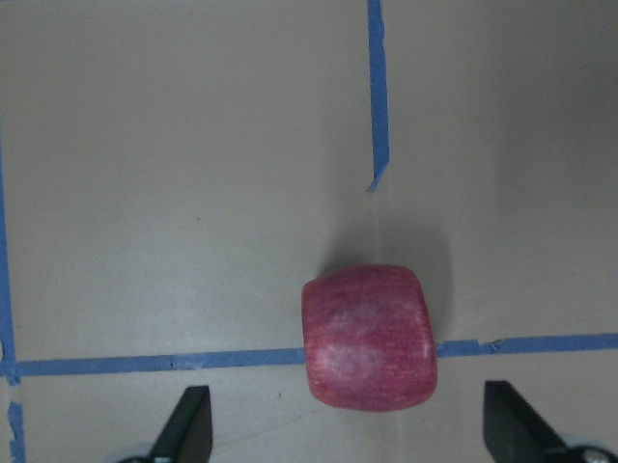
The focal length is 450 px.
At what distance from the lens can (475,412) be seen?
0.907 ft

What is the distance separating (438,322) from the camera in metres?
0.28

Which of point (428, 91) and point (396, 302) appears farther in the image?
point (428, 91)

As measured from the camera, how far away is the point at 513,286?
0.896ft

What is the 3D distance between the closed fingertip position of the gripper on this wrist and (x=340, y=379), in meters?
0.06

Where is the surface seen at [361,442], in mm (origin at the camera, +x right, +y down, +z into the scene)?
(31, 131, 279)

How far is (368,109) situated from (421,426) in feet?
0.65

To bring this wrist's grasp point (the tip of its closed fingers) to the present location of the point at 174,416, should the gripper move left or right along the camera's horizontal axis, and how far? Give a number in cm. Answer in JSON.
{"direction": "left", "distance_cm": 5.0}

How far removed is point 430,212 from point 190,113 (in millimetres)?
158

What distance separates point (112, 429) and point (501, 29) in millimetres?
344

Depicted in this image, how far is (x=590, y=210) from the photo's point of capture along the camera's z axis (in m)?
0.27

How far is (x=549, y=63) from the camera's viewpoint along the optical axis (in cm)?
26.8

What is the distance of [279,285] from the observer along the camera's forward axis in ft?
0.91

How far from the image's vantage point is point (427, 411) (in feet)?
0.91

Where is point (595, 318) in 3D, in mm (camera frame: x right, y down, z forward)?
(173, 53, 272)

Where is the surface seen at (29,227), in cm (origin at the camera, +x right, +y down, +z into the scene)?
(-17.7, -0.3, 28.1)

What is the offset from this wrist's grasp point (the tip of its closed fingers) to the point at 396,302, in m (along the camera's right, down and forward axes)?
(0.030, -0.023, 0.060)

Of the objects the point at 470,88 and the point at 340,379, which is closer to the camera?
the point at 340,379

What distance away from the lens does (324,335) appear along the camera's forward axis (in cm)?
22.1

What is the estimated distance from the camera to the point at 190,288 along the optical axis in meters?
0.28

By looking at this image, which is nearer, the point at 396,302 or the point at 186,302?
the point at 396,302

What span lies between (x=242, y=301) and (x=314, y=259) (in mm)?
51

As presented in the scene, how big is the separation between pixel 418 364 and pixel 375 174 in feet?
0.38

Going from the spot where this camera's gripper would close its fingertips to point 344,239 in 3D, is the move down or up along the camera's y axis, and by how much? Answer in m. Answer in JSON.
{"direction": "up", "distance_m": 0.053}

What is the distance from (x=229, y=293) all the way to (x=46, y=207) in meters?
0.13
